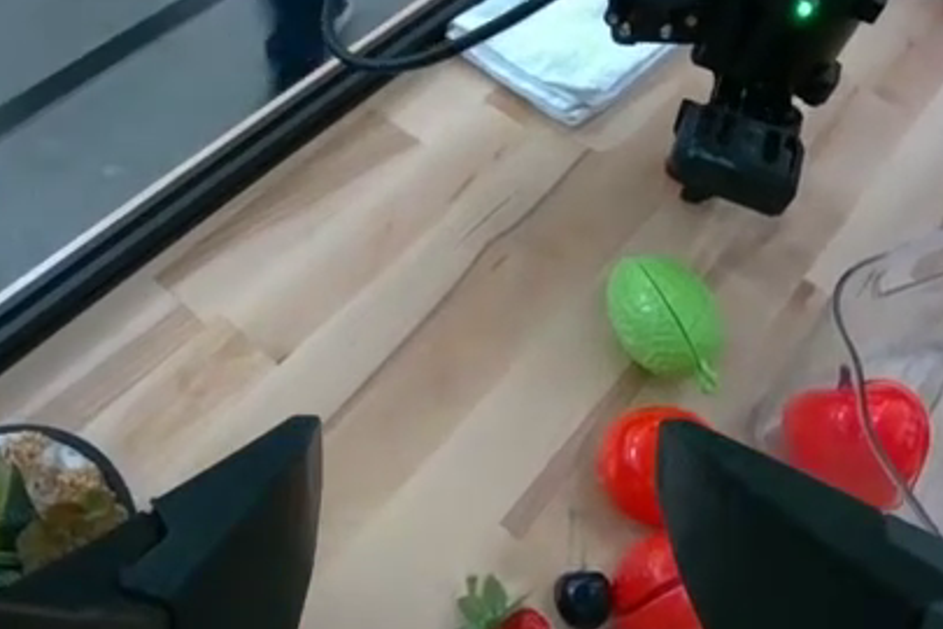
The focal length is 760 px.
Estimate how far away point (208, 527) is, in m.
0.071
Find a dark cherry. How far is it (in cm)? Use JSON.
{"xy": [585, 590], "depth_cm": 30.8}
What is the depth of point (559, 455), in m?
0.360
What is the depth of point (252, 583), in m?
0.074
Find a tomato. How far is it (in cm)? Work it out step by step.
Location: (632, 441)
Edge pixels: (621, 512), (664, 406)
Size in pixels = √((664 − 621)² + (512 − 406)²) = 114 px
Physical size ≈ 5.0 cm
Depth = focal length × physical size ÷ size in pixels = 760 × 5.0 ÷ 114 = 33.3 cm
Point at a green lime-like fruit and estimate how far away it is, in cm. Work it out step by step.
Location: (662, 306)
Edge pixels: (605, 297), (722, 336)
Size in pixels = √((722 − 605)² + (336 − 297)²) = 123 px
Physical size ≈ 5.7 cm
Depth = focal length × physical size ÷ size in pixels = 760 × 5.7 ÷ 123 = 35.2 cm
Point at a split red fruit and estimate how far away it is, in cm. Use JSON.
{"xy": [827, 448], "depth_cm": 32.0}
